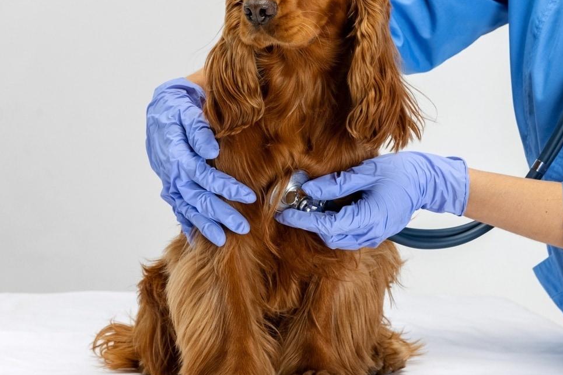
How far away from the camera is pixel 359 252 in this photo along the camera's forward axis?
2572 millimetres

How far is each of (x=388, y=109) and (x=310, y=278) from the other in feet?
1.59

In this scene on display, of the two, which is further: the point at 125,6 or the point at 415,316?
the point at 125,6

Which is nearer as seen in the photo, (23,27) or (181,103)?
(181,103)

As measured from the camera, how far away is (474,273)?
16.5 feet

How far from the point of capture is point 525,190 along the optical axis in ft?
8.26

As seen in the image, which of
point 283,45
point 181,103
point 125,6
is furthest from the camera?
point 125,6

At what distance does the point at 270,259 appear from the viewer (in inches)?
98.2

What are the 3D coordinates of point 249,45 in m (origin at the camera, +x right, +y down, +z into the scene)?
(-0.08, -0.34, 2.33)

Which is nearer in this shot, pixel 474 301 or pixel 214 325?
pixel 214 325

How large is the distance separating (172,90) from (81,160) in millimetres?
2011

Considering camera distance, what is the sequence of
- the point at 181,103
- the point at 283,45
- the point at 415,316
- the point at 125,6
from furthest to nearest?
the point at 125,6 > the point at 415,316 > the point at 181,103 > the point at 283,45

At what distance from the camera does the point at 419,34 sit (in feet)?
10.1

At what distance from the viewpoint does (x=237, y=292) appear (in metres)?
2.45

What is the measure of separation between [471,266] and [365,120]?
9.23ft

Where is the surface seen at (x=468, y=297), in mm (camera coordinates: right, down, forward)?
(738, 433, 3913)

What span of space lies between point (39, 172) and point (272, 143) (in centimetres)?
261

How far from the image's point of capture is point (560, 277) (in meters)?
3.01

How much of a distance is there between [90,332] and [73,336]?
10cm

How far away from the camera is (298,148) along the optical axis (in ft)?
7.89

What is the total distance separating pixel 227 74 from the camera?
244 cm

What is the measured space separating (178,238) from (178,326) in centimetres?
26

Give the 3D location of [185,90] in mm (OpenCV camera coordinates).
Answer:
(-278, -281, 2868)
